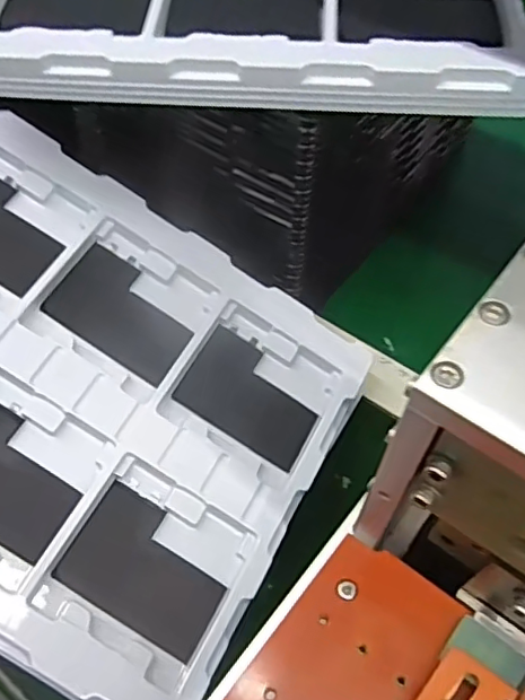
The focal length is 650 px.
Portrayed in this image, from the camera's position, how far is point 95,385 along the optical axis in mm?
385

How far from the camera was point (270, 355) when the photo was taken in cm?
44.4

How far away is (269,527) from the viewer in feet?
1.262

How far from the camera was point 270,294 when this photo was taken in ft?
1.481

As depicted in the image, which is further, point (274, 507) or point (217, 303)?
point (217, 303)

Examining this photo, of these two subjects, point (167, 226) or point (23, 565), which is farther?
point (167, 226)

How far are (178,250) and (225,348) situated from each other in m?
0.077

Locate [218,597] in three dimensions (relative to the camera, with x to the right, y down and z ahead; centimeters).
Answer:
(-2.6, 14.3, 36.7)

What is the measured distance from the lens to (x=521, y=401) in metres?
0.201

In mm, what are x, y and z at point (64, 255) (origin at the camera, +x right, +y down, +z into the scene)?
(-127, -60, 413)

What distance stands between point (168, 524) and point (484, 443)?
0.226 meters

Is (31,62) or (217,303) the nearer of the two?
(31,62)

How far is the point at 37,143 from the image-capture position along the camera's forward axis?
1.460 ft

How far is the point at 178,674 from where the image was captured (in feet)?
1.114

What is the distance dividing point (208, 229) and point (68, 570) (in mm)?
282

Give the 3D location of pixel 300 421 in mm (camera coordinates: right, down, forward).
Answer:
(25, 48, 431)

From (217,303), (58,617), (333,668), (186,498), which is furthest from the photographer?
(217,303)

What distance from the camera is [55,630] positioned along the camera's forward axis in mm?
325

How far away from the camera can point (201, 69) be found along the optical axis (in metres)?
0.354

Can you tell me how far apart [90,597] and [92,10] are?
0.363 m

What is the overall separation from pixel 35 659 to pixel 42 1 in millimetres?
387

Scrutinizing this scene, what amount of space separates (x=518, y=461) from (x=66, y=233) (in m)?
0.333

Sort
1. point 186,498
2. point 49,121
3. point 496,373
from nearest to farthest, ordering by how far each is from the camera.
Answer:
point 496,373 < point 186,498 < point 49,121
